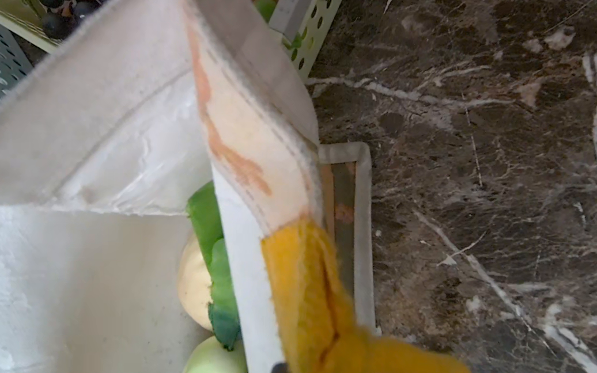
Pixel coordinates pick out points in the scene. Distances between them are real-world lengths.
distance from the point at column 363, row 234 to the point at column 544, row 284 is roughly 0.108 m
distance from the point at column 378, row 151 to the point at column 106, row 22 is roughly 0.207 m
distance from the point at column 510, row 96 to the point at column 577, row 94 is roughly 0.036 m
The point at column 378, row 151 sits 0.263 m from the camera.
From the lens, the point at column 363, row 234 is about 0.260 m away.
